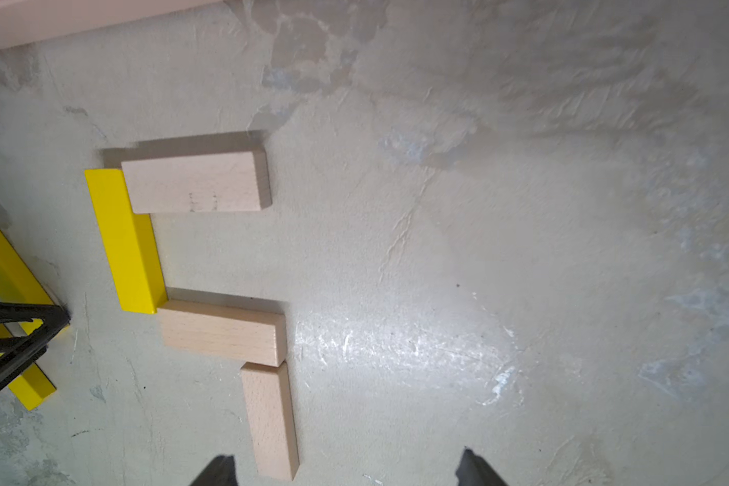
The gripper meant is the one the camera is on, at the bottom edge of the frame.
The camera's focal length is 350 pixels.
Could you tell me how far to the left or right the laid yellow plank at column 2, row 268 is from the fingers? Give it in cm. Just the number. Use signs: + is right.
-26.7

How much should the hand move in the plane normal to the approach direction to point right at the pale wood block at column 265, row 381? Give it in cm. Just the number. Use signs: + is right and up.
-5.7, -6.9

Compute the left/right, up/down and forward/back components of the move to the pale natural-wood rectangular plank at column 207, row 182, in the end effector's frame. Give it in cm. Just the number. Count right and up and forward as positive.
-8.1, 5.1, 13.6

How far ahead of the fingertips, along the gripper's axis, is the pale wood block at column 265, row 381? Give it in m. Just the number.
0.120

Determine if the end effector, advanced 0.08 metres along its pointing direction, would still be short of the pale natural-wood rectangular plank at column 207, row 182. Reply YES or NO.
YES

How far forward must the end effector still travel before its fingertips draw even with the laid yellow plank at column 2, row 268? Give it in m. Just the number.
0.179

